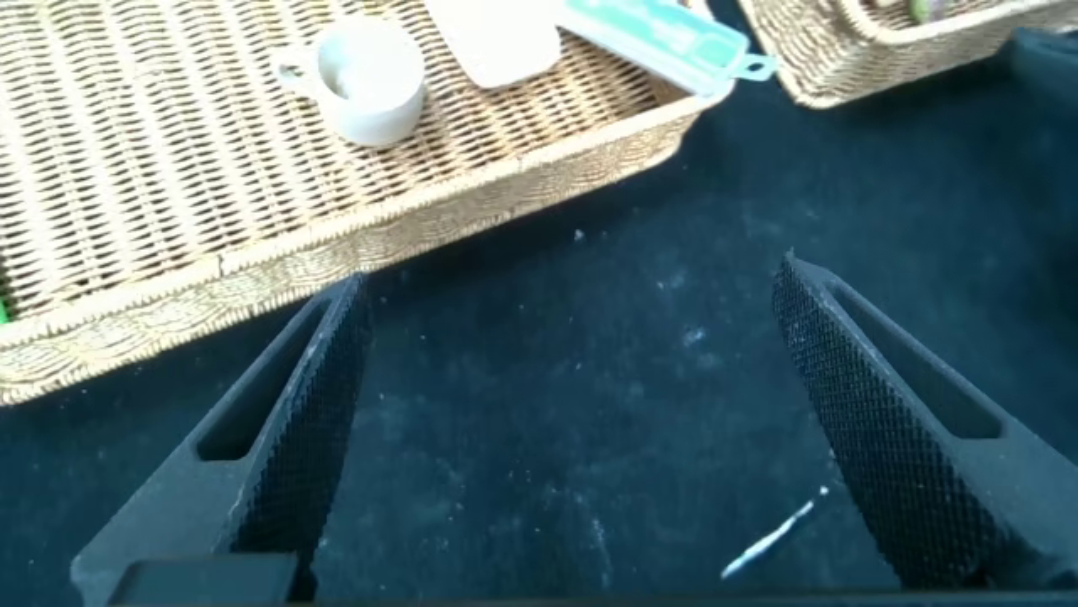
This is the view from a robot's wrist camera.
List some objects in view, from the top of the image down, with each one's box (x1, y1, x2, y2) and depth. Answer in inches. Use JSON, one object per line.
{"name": "wicker basket", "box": [739, 0, 1078, 108], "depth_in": 13.4}
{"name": "wicker basket", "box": [0, 0, 719, 405], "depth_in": 10.5}
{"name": "white cup", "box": [273, 15, 424, 147], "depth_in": 11.3}

